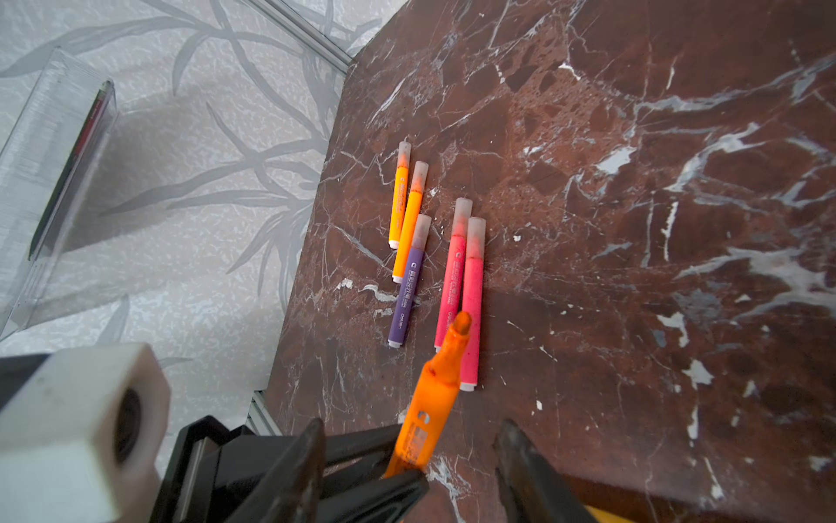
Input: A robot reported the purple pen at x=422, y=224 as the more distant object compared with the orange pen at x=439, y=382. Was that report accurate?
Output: yes
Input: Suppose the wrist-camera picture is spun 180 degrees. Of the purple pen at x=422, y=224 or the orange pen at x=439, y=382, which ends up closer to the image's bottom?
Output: the purple pen
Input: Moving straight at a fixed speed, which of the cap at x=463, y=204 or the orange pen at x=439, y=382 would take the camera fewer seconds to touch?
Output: the orange pen
